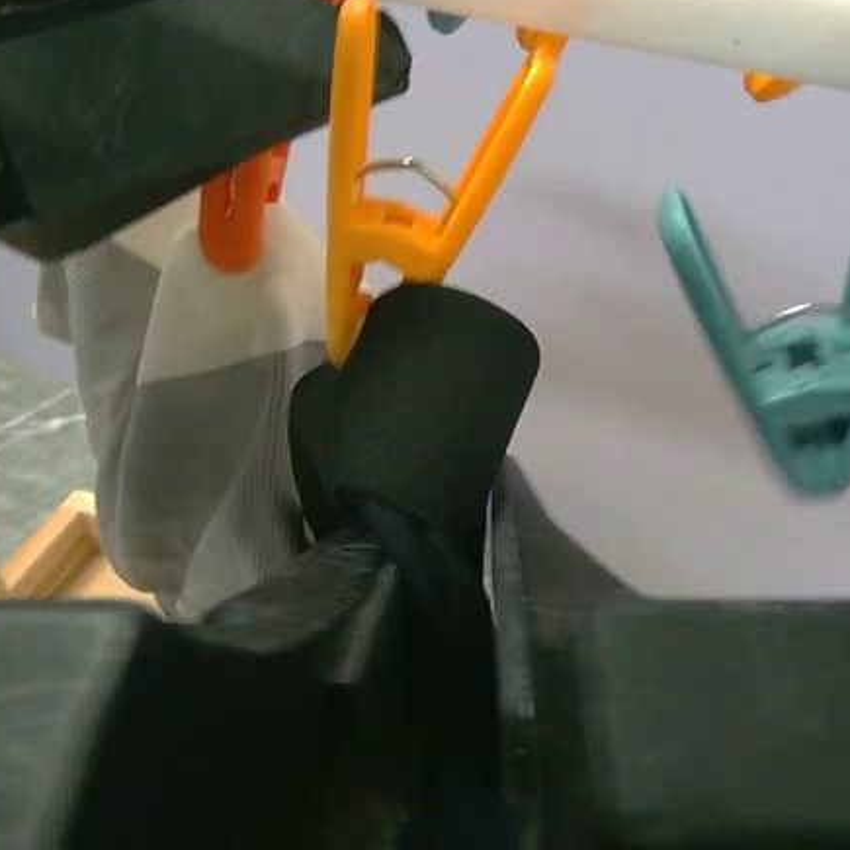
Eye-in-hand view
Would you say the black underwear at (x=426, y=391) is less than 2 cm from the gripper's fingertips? nope
